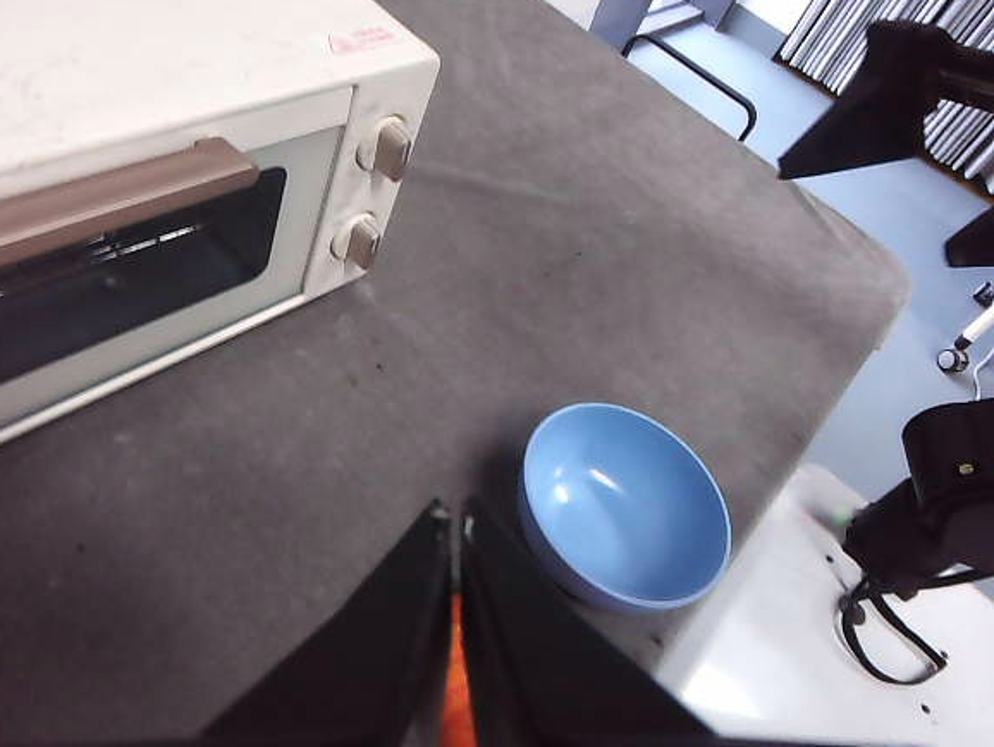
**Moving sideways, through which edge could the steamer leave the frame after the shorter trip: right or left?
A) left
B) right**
A

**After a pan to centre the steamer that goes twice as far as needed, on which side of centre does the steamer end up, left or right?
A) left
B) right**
B

